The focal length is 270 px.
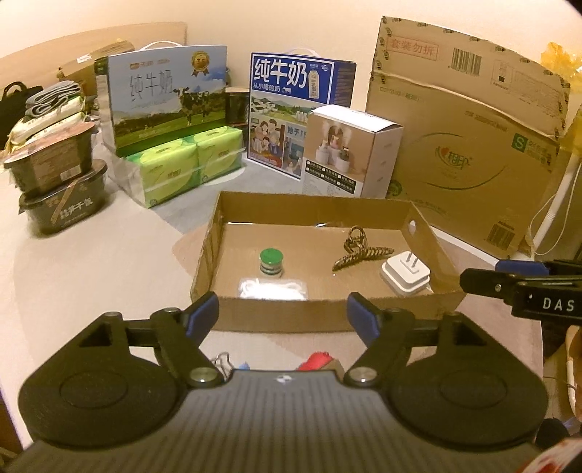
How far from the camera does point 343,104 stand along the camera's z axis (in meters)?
0.507

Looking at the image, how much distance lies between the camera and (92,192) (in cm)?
42.4

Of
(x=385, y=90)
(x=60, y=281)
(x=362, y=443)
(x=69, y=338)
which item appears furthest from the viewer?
(x=385, y=90)

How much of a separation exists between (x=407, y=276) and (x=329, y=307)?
149 mm

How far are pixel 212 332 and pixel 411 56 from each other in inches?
21.52

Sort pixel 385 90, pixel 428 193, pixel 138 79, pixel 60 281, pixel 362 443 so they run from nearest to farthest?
pixel 362 443
pixel 60 281
pixel 138 79
pixel 385 90
pixel 428 193

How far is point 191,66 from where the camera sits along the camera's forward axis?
45.3cm

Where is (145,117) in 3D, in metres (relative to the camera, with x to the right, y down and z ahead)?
(-0.264, -0.215, 0.437)

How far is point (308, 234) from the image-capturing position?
1.467ft

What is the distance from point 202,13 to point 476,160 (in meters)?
1.718

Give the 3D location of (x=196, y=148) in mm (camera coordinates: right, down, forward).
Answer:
(-173, -163, 503)

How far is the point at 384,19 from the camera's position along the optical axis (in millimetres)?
378

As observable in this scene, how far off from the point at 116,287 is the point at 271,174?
418 millimetres

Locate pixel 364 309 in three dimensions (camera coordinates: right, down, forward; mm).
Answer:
(36, 35, 114)

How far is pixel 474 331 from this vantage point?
0.236 ft

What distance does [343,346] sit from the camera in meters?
0.289

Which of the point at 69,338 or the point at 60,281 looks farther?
the point at 60,281

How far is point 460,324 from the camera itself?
0.078 meters

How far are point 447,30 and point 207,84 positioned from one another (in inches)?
19.51

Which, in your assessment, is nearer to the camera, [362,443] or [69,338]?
[362,443]

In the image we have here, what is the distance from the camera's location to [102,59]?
336mm

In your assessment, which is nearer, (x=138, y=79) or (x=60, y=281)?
(x=60, y=281)

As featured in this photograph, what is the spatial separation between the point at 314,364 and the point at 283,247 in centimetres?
20.9
